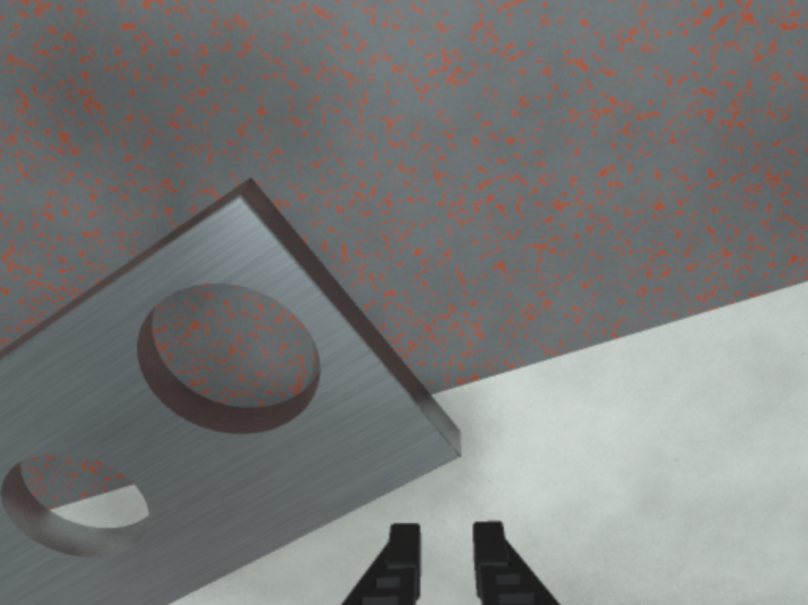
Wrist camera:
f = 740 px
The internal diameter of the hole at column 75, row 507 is 4.7cm.
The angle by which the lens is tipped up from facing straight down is 29 deg.
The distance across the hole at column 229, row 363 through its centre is 5.3cm.
